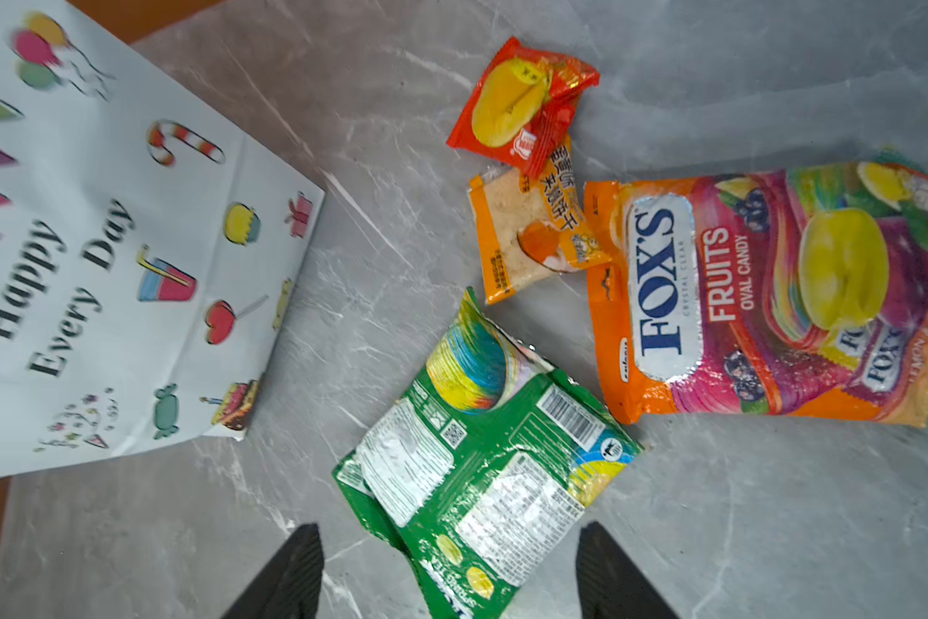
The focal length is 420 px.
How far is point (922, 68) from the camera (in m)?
0.227
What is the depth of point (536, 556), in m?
0.239
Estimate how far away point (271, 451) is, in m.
0.343
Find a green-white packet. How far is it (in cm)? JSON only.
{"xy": [480, 481], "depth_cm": 24.4}
